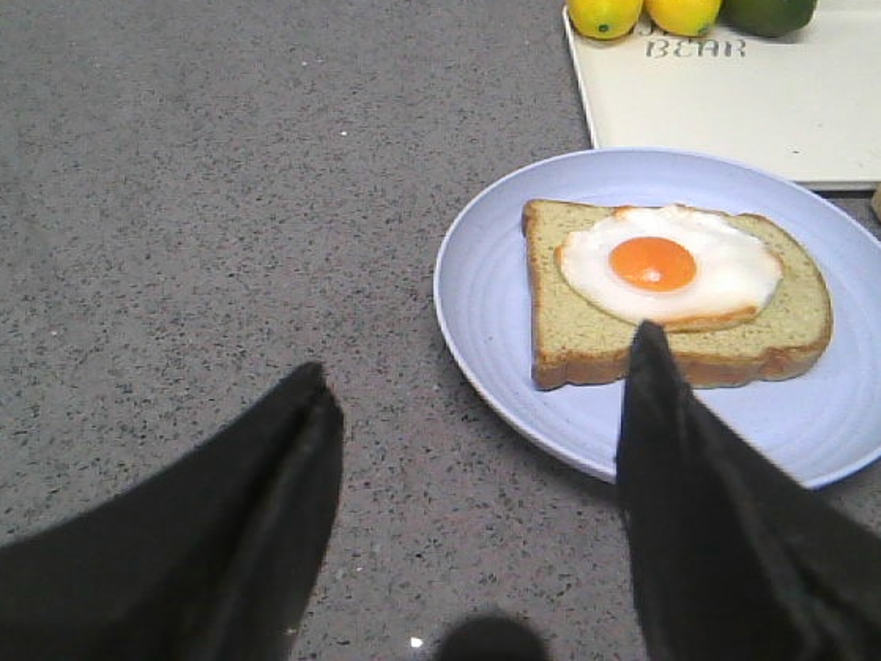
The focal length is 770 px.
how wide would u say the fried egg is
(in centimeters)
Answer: 10.5
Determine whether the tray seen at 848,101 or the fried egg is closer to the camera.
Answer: fried egg
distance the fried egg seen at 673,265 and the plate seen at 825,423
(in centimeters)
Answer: 9.3
